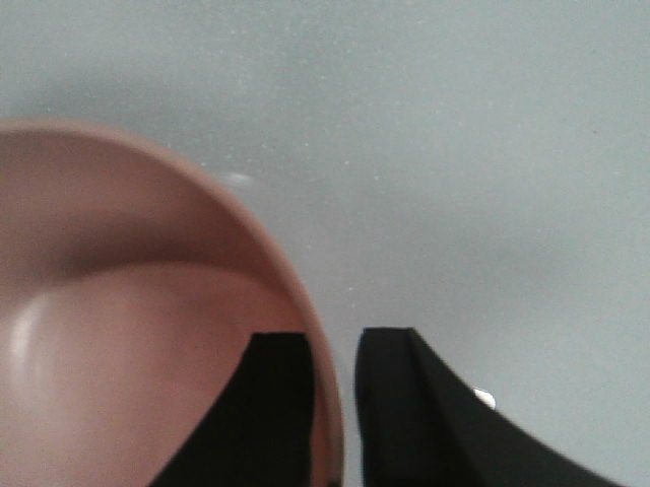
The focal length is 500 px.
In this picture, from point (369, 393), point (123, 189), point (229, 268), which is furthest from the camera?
point (229, 268)

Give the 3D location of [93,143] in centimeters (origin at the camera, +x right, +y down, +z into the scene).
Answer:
(-5.6, -2.2, 12.3)

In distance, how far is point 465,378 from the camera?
157 millimetres

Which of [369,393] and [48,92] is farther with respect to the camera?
[48,92]

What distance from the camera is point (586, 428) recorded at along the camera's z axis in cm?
15.5

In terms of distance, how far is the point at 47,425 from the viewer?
0.154 metres

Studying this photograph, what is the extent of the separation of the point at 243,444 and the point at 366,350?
1.39 inches

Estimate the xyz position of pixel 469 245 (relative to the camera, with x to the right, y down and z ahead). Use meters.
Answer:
(0.046, 0.004, 0.157)

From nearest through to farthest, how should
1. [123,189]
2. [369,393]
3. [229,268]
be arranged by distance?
[369,393] < [123,189] < [229,268]

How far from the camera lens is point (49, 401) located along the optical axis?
0.156m

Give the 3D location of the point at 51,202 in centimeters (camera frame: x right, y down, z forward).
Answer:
(-7.2, -0.8, 13.5)

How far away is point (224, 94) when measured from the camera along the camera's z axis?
0.531ft

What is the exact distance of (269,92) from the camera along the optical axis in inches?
6.33

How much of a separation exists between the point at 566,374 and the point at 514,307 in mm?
25

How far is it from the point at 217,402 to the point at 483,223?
0.343 feet

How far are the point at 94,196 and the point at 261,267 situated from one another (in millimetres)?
51

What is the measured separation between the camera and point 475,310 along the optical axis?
157mm

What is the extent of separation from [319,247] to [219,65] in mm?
67

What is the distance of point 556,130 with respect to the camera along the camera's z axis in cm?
15.5

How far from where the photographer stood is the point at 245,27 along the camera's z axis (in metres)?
0.161

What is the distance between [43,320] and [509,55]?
166 mm

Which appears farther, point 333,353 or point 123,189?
point 333,353
